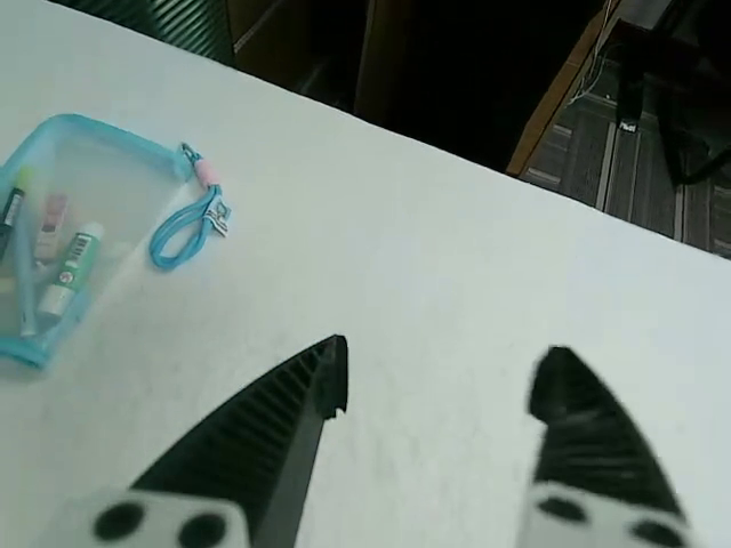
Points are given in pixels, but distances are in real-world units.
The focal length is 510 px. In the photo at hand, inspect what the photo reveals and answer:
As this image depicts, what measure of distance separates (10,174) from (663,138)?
2.00 meters

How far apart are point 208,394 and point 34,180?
25.1 centimetres

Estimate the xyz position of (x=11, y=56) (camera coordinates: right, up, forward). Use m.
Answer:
(-0.371, 0.221, 0.519)

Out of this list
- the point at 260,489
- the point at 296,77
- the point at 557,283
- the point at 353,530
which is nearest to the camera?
the point at 260,489

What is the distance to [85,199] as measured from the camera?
0.44 m

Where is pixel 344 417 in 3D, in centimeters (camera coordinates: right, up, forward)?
(-2.5, -10.6, 38.2)

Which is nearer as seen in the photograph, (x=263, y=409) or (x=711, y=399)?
(x=263, y=409)

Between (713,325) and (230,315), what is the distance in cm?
43.4

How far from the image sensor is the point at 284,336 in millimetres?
408

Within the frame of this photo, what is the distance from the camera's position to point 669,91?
2013 millimetres

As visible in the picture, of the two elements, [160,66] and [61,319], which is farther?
[160,66]

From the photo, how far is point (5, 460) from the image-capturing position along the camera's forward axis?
1.087ft

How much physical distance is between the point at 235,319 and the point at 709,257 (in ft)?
1.53

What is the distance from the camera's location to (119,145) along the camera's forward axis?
0.48 meters

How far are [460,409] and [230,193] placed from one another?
10.92 inches

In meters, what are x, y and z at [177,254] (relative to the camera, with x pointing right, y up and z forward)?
(-0.167, 0.017, 0.431)

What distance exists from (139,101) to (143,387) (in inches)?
11.74

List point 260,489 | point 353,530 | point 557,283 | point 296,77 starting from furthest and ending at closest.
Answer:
1. point 296,77
2. point 557,283
3. point 353,530
4. point 260,489

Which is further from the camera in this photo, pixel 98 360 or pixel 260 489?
pixel 98 360

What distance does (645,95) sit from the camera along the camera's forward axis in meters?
1.98

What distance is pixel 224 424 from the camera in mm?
101

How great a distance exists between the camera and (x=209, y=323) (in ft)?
1.32

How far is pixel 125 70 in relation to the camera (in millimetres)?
532
